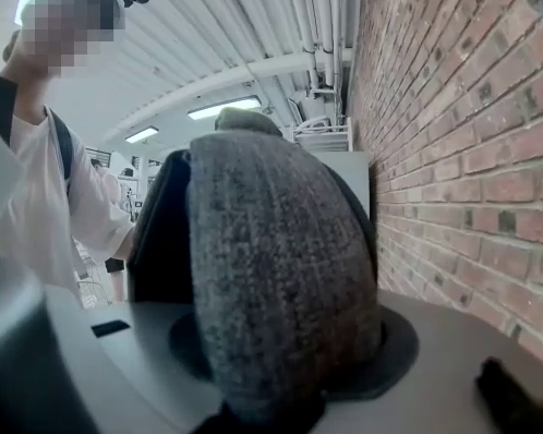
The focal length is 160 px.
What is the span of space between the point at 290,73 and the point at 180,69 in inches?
59.31

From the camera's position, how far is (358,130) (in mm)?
1337

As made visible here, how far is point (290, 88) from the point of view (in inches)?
80.61

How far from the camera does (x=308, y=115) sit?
2278 mm

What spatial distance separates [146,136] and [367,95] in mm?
4054

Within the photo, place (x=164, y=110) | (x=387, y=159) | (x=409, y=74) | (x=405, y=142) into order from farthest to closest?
1. (x=164, y=110)
2. (x=387, y=159)
3. (x=405, y=142)
4. (x=409, y=74)

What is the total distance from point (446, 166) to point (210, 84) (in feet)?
8.353

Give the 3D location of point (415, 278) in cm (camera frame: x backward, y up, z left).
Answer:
(-43.3, -23.2, -48.9)

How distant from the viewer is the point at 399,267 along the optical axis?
1.888 ft

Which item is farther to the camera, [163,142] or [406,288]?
[163,142]

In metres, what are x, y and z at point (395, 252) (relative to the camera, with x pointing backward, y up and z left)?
(-0.631, -0.179, -0.560)

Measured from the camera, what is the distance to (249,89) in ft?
6.763

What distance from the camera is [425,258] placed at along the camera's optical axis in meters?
0.380

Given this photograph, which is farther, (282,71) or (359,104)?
(282,71)

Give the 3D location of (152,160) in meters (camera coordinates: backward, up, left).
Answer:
(-4.719, 1.722, 3.980)

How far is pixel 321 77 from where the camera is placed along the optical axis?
4.607 ft

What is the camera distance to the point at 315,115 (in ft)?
7.197

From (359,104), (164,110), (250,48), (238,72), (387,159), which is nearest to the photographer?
(387,159)

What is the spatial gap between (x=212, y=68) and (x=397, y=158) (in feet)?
7.961

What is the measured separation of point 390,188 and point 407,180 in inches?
7.45

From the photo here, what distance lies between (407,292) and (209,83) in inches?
109.91

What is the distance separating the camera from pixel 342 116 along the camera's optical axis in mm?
2061

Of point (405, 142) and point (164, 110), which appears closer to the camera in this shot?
point (405, 142)
